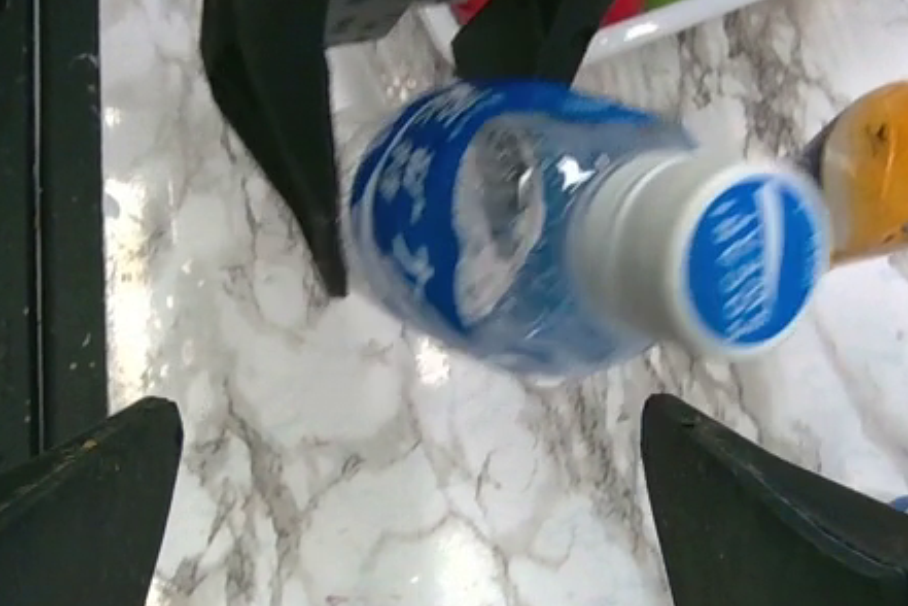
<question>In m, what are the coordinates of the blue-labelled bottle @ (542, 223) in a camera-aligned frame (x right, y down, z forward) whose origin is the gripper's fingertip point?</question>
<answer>[0.024, -0.034, -0.009]</answer>
